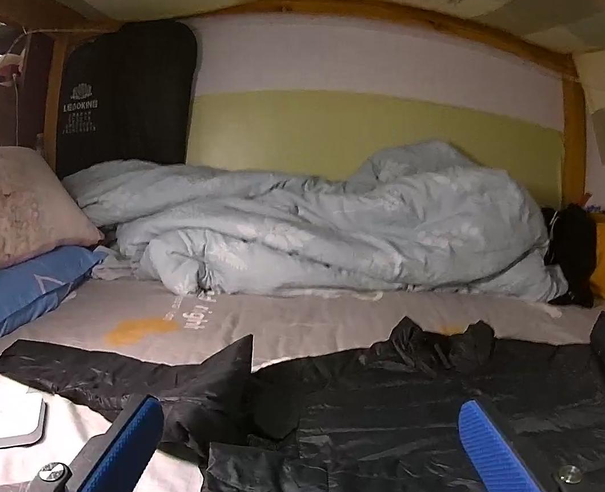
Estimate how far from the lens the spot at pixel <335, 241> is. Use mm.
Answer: 773
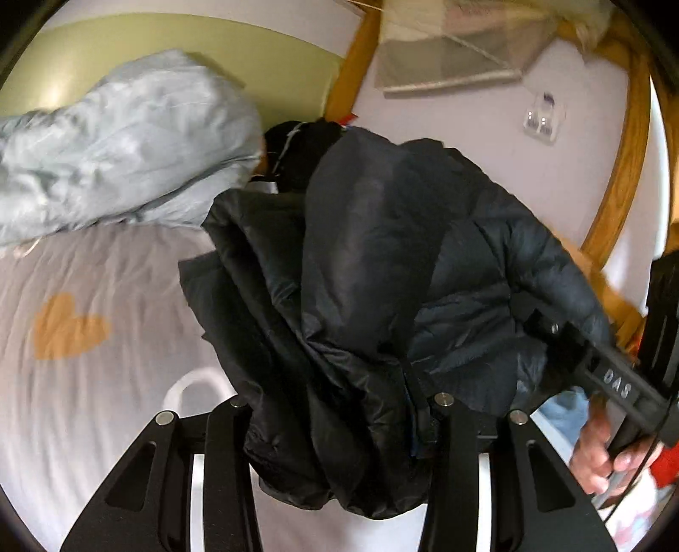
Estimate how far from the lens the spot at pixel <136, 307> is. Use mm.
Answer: 261
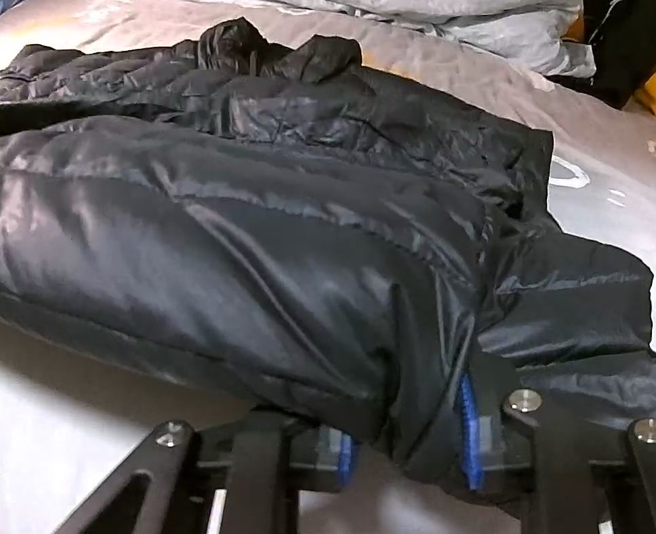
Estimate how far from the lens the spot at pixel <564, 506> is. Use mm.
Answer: 49
